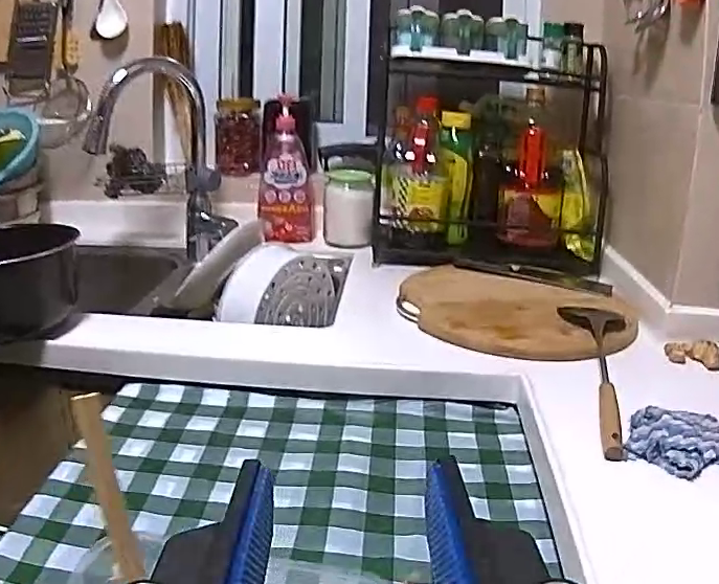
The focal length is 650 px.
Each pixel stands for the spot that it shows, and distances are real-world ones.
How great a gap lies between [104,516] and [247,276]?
625 mm

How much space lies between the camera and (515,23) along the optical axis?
3.329ft

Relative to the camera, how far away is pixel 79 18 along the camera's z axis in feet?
3.843

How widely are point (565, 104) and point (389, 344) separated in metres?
0.645

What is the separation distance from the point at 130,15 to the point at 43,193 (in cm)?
43.3

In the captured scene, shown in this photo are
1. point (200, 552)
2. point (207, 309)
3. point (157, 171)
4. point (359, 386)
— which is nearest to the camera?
point (200, 552)

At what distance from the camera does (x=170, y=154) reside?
4.360 ft

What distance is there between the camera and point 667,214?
2.699 feet

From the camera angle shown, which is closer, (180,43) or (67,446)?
(67,446)

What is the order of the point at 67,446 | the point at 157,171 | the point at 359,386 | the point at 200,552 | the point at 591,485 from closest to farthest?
the point at 200,552 → the point at 591,485 → the point at 359,386 → the point at 67,446 → the point at 157,171

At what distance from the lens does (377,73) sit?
1268 millimetres

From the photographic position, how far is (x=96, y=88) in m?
1.217

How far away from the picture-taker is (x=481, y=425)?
707 mm

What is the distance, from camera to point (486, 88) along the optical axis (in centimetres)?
115.0

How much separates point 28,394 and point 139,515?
369 mm

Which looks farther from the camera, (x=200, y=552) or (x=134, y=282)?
(x=134, y=282)

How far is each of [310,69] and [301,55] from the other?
35 millimetres

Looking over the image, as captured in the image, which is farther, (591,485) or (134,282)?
(134,282)

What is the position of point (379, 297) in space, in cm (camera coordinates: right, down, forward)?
(3.0, 0.8, 96.1)

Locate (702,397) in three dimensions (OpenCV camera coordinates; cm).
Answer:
(40.6, 12.0, 67.6)

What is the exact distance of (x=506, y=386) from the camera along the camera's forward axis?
73.2 cm

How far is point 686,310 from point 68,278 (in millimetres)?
820

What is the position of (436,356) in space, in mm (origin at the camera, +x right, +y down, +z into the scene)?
(93, 77, 767)
